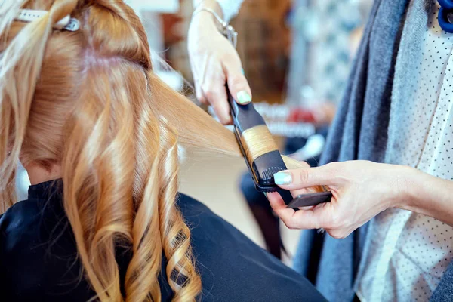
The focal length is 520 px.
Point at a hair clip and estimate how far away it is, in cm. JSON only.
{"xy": [40, 13], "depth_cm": 53.0}
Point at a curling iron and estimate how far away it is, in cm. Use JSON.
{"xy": [260, 139], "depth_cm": 62.5}
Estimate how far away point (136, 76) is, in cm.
57.9
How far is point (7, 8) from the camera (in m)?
0.532
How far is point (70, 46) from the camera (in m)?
0.541
